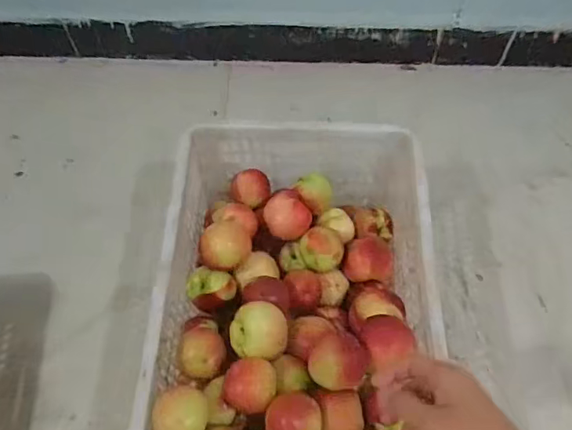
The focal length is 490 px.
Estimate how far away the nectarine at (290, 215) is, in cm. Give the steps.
Opposite edges: (271, 195), (302, 235)
Actual size ≈ 7.4 cm
Size in pixels = √((302 − 271)² + (235 − 195)²) = 51 px
Distance = focal length × actual size ÷ size in pixels = 490 × 7.4 ÷ 51 = 71.1 cm
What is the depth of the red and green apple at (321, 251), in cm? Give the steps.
Opposite edges: (320, 226), (320, 272)
Actual size ≈ 6.7 cm
Size in pixels = 272 − 226 = 46 px
Distance = focal length × actual size ÷ size in pixels = 490 × 6.7 ÷ 46 = 71.4 cm
